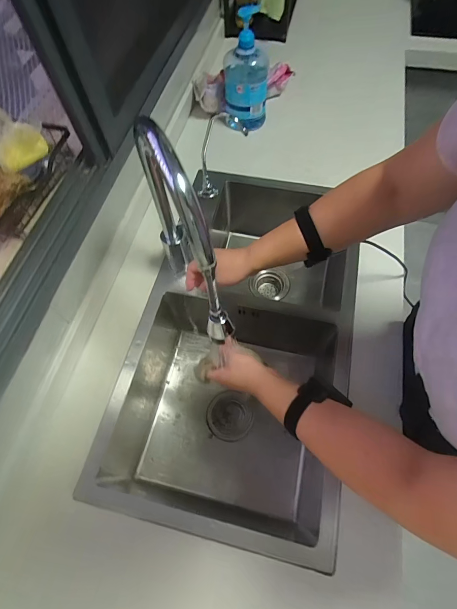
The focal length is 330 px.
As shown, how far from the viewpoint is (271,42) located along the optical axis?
3.420 ft

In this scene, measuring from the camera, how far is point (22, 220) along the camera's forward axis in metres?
0.56

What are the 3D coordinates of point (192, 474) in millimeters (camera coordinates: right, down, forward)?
(-78, 364, 712)

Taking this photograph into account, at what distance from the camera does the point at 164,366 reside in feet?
2.63

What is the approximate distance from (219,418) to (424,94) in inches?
49.14

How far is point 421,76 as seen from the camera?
3.591 feet

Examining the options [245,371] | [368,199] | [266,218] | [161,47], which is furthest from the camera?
[161,47]

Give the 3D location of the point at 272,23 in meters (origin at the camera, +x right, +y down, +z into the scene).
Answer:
(0.129, -0.814, 0.964)

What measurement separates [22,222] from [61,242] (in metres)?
0.07

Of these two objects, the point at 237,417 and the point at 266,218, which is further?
the point at 266,218

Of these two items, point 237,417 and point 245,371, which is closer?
point 245,371

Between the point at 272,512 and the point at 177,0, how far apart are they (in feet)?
4.25

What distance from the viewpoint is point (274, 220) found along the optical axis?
905 millimetres

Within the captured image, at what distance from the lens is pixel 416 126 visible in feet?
4.18

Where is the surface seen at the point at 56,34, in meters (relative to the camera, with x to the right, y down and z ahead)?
(-0.239, -0.373, 0.461)

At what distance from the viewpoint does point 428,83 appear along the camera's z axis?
110.3cm

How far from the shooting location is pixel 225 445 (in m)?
0.75

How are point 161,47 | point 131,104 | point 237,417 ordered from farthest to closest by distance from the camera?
point 131,104, point 161,47, point 237,417

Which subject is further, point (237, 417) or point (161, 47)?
point (161, 47)

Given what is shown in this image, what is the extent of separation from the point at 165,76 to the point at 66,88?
788 millimetres

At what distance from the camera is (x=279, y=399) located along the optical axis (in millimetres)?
460

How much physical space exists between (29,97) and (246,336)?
73.8 cm

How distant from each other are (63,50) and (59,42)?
0.034 ft
